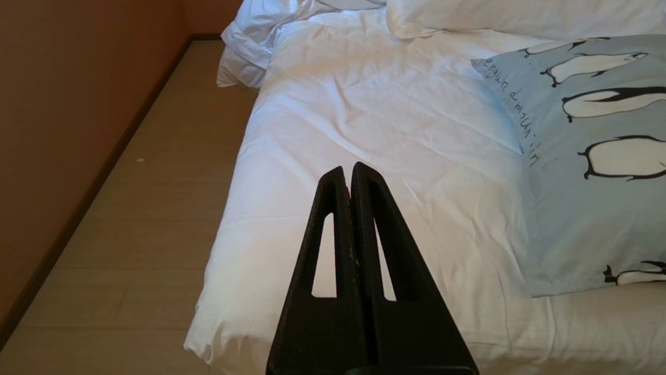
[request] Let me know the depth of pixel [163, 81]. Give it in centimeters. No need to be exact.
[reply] Roughly 209 cm.
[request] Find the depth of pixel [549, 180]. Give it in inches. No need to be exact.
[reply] Roughly 20 in.
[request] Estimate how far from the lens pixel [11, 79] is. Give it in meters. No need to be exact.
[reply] Roughly 1.08 m.
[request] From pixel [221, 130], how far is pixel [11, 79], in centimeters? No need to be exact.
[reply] Roughly 80 cm.
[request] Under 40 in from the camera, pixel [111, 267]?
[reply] No.
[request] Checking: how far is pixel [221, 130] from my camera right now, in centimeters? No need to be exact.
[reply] Roughly 176 cm.
